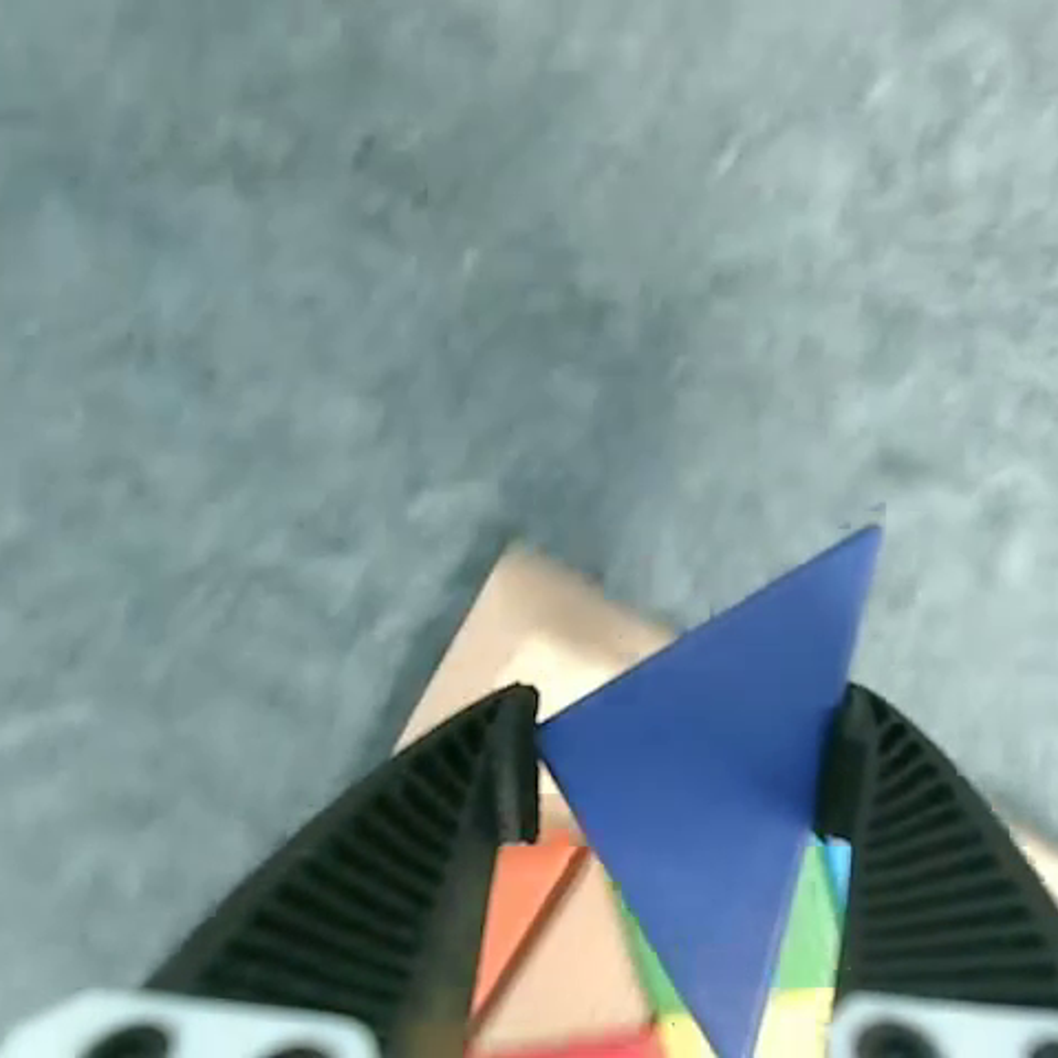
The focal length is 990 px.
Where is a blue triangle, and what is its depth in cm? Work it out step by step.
Location: (719, 763)
Edges: (540, 733), (813, 795)
Apparent size = √((813 - 540)² + (795 - 733)²) = 280 px
True size ≈ 3.3 cm
Distance = focal length · true size / apparent size = 990 · 3.3 / 280 = 11.7 cm
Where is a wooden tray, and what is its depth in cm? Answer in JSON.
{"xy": [527, 627], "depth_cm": 16.4}
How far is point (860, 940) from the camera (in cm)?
8.5
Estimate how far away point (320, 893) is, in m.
0.086
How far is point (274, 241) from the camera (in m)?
0.164
